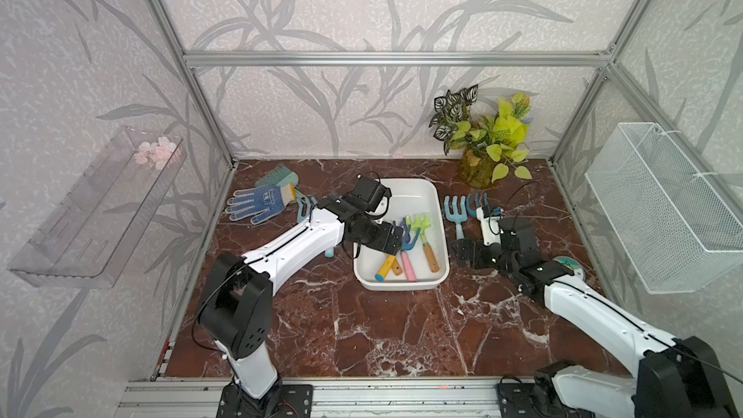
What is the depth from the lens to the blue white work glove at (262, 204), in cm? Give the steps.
Actual size ≈ 22.8 cm
Edge pixels: (226, 209), (297, 199)
Apparent size = √((297 − 226)² + (209 − 199)²) = 72 px
Focal length ≈ 340 px
Depth = focal length × actual size ÷ apparent size = 340 × 22.8 ÷ 72 = 107.7 cm
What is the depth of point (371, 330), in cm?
85.6
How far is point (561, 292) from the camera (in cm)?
56.9
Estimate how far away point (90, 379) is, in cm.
68.5
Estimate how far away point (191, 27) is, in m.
0.904
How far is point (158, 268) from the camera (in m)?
0.892
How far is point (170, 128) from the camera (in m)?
0.939
